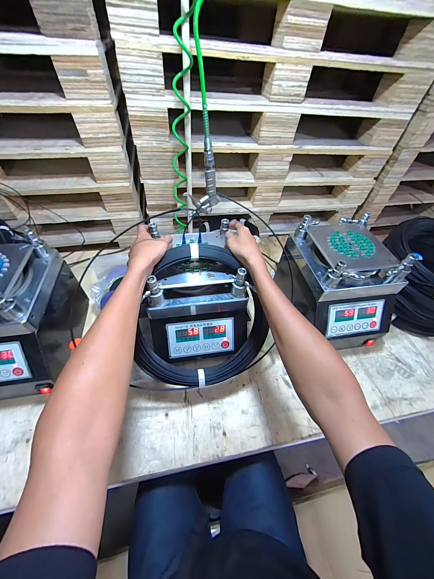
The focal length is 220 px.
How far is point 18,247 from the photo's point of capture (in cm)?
48.6

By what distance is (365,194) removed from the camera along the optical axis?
104.7 cm

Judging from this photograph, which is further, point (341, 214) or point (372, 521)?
point (341, 214)

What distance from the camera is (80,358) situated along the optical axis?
0.245 m

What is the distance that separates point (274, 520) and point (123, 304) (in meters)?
0.539

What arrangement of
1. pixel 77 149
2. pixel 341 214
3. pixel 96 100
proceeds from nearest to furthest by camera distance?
pixel 96 100, pixel 77 149, pixel 341 214

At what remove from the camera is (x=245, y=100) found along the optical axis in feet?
2.305

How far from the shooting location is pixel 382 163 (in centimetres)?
92.5

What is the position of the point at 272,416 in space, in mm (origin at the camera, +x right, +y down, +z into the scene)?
(136, 313, 543)

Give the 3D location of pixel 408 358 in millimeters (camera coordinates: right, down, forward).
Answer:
(573, 206, 658)

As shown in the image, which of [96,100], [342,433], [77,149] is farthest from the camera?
[77,149]

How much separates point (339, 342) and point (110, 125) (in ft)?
3.242

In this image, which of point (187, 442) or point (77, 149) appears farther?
point (77, 149)

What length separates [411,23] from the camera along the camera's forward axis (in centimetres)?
68.7

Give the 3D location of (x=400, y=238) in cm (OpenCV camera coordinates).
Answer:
(53.3, -14.8, 63.9)

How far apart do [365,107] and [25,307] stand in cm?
115.2

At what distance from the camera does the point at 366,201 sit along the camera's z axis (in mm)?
1094

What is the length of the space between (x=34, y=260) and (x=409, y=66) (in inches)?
48.31

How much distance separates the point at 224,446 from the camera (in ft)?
1.640

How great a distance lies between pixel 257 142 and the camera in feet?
2.630

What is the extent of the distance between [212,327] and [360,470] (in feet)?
1.121

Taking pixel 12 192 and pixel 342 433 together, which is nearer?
pixel 342 433

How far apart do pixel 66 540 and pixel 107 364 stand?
5.26 inches
